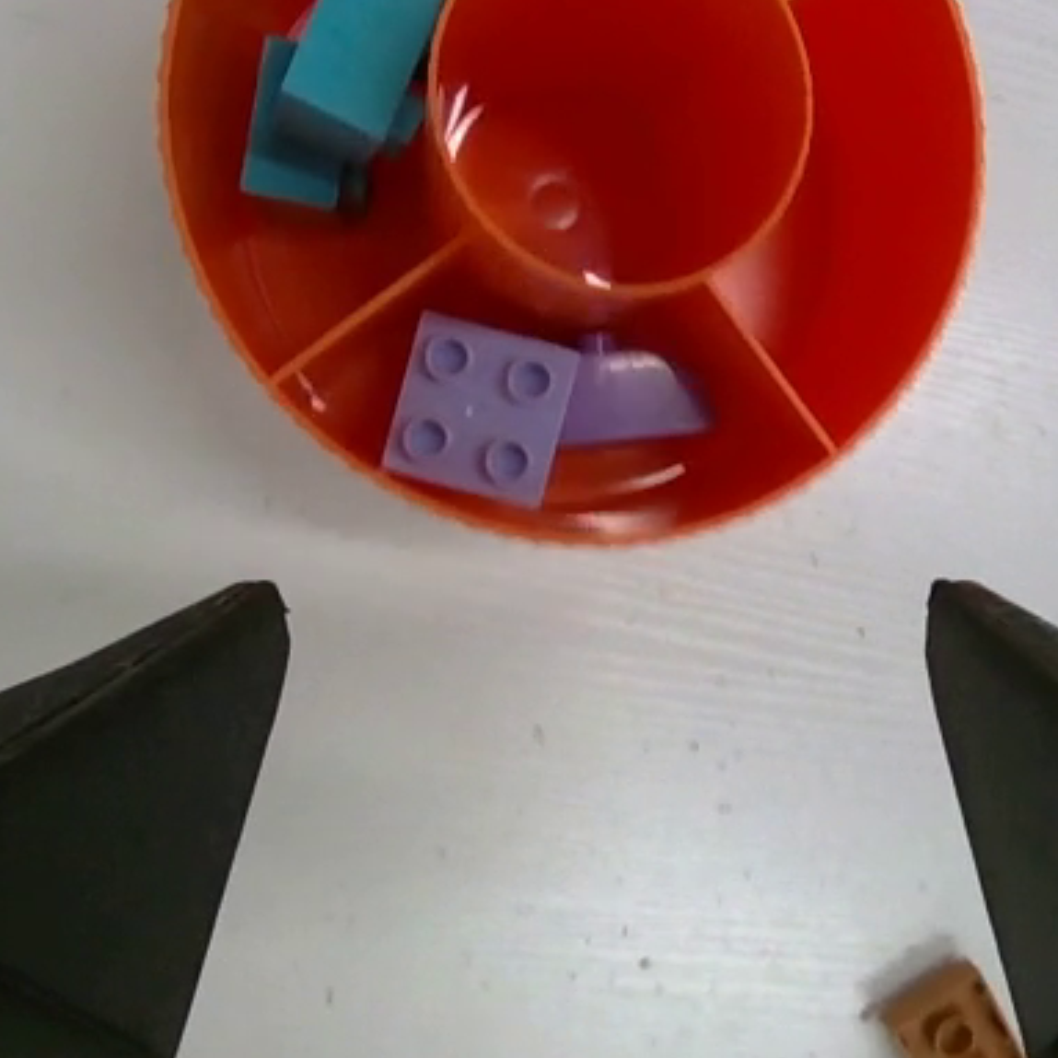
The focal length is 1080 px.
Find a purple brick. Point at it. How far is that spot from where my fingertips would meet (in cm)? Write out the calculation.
Where the fingertips would meet: pixel (597, 606), depth ≈ 14.9 cm
Purple brick: pixel (487, 390), depth ≈ 21.1 cm
Forward = object depth - fingertip depth = 21.1 - 14.9 = 6.2 cm
Right of the fingertips ≈ -2.4 cm
Down from the fingertips ≈ -3.5 cm
Distance = sqrt(forward^2 + right^2 + down^2) = sqrt(6.2^2 + (-2.4)^2 + (-3.5)^2) = 7.5 cm
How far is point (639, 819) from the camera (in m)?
0.302
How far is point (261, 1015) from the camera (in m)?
0.283
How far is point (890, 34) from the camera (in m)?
0.210
